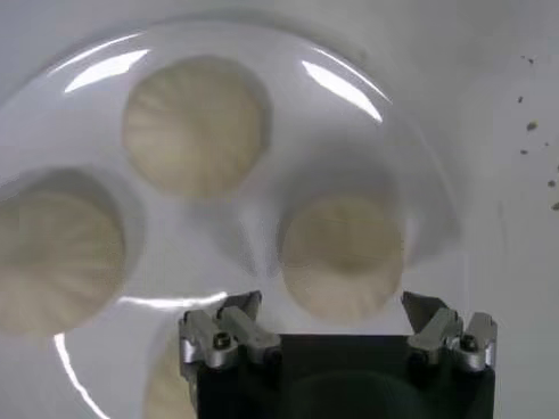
How far would I have to move to get from point column 494, row 137 to point column 44, row 281 in a straight line? (in inches)
About 12.0 inches.
what depth is point column 15, row 89 at
(in inches)
The depth is 10.0 inches.
How far off is point column 494, row 137 from whoever took this picture? (in inches)
Point column 494, row 137 sits about 10.5 inches away.
Estimate, in the real 3D scene, the distance from point column 76, row 92 to point column 161, row 145. (in inches)
Estimated: 2.1 inches.
Point column 393, row 306 — depth? (in inches)
Its depth is about 10.1 inches.
Which is farther away in this picture, point column 161, row 145 or point column 44, row 281?
It would be point column 161, row 145.
